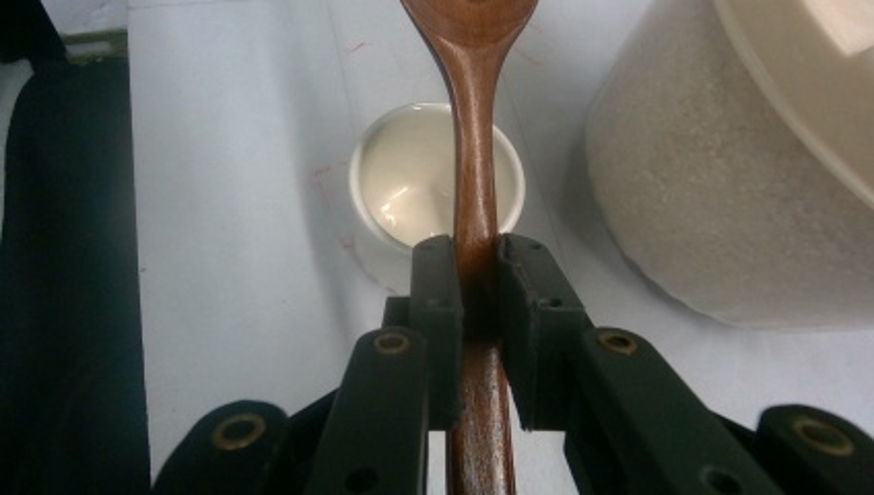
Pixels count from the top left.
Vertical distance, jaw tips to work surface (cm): 10.4
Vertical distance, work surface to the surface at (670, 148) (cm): 8.1
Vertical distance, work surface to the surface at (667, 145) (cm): 8.0
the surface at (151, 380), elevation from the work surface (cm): 0.0
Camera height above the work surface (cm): 21.1
